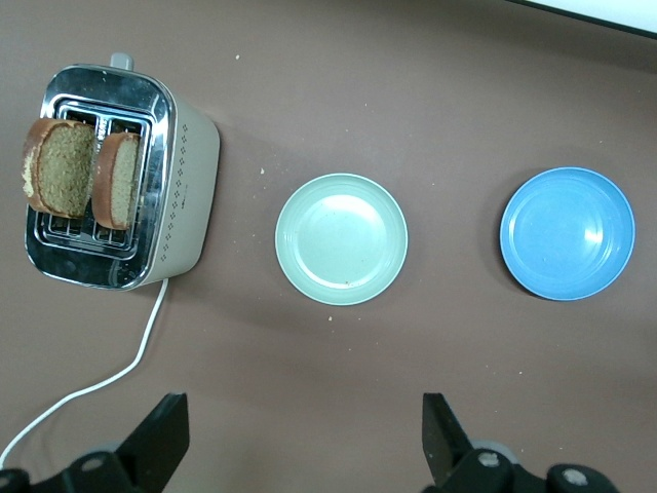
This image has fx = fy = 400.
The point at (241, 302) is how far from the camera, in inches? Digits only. 25.0
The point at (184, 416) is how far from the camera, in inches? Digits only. 5.8
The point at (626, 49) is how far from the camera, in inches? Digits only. 23.4
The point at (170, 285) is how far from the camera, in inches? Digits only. 25.0
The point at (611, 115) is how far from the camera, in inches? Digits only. 23.6
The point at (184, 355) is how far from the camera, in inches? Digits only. 25.3
